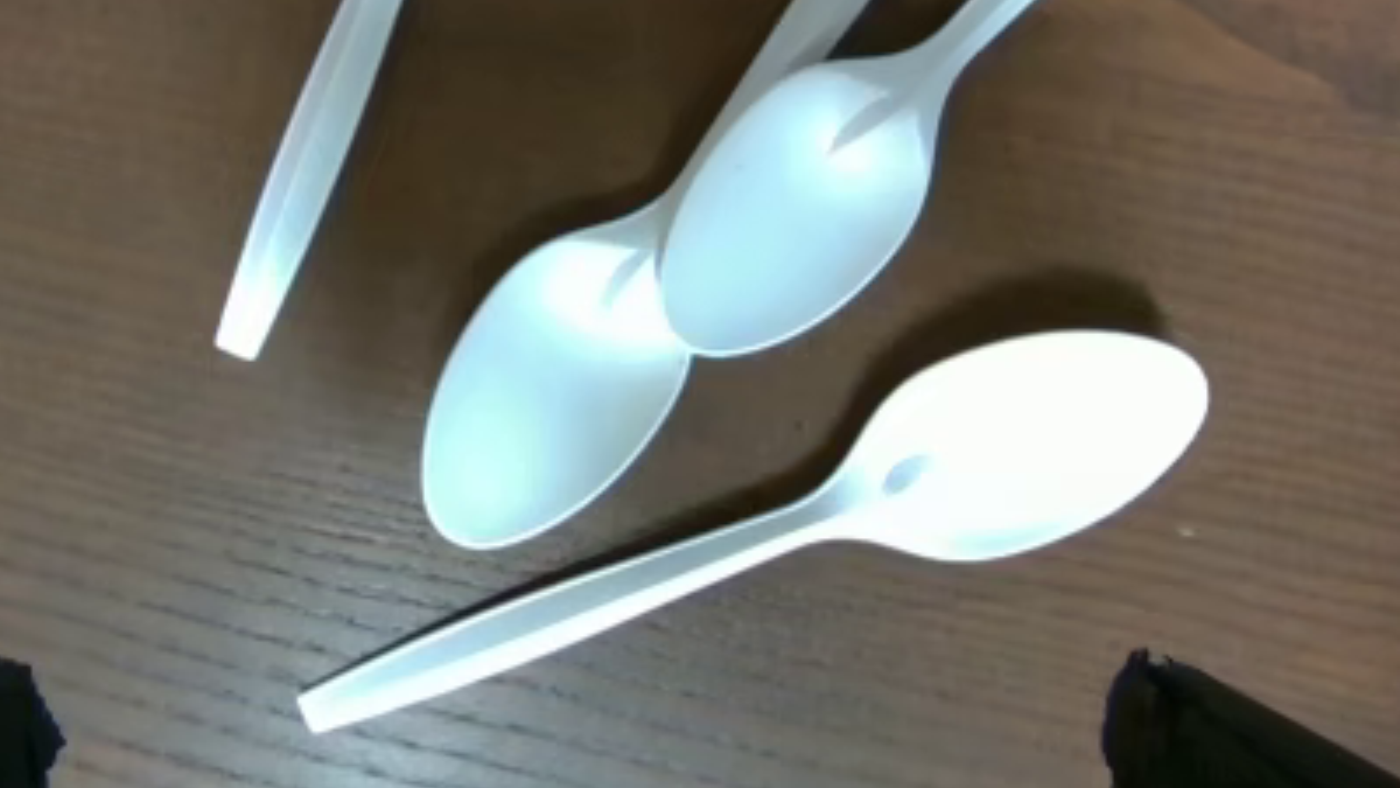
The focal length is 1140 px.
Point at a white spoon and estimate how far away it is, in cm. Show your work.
Position in the image: (1027, 436)
Opposite edges: (347, 669), (1207, 382)
Span in pixels = sqrt((1207 - 347)**2 + (669 - 382)**2) = 907 px
Physical span ~ 15.9 cm
Depth = focal length * physical span / span in pixels = 1140 * 15.9 / 907 = 20.0 cm
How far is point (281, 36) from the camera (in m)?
0.206
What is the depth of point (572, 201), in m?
0.207
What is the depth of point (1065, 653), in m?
0.210
